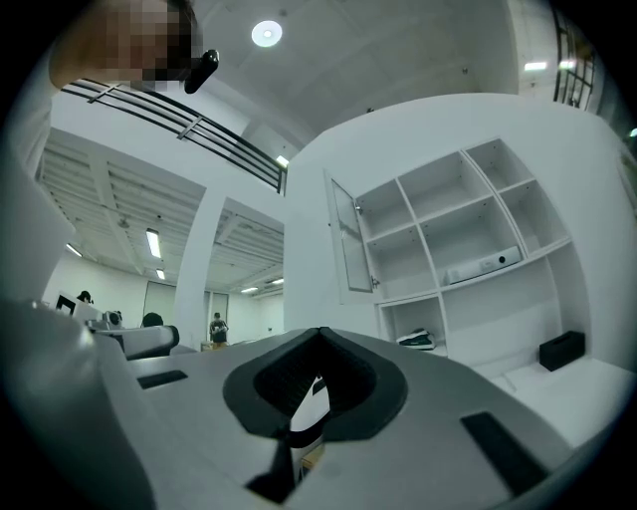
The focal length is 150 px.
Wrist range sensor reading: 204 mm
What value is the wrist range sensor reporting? 204 mm
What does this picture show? It shows a gripper's view of a white room with open shelves on the right, people in the background and a person with a blurred face at the top left.
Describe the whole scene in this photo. A wide fisheye view from a gripper shows a bright white room with a built-in shelving unit on the right, holding a shoe, a long white object and a black box-shaped item. On the left, openings lead to another lit area where a few people can be seen, with a dark railing above. Someone whose face is blurred out leans in at the top left, and the grey body and black jaws of the gripper fill the bottom.
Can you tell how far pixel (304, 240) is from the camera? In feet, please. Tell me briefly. 5.0ft, roughly.
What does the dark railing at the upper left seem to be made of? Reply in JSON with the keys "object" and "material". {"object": "dark railing", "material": "metal"}
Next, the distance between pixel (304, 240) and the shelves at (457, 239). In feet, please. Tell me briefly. 4.2ft or so.
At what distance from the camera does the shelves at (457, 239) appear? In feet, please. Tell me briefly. Depth: 2.2ft.
